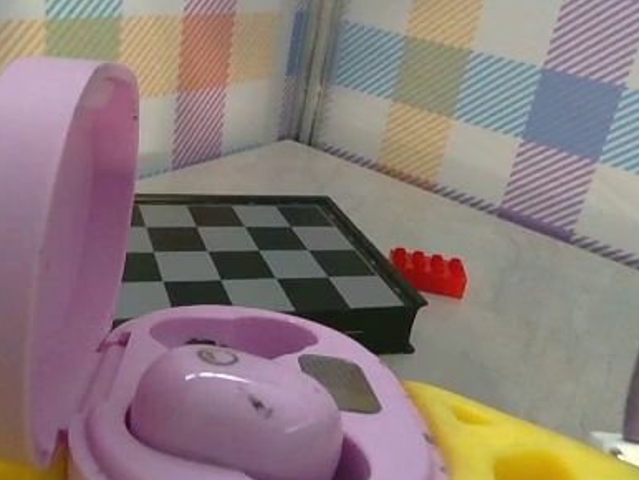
If this photo were mirrored horizontally, would the earbud at pixel 212,404 appear to the left or right of the lid?
=> Left.
Suppose the picture is mirrored left-to-right. Is the earbud at pixel 212,404 then to the left or right of the lid?
=> Left.
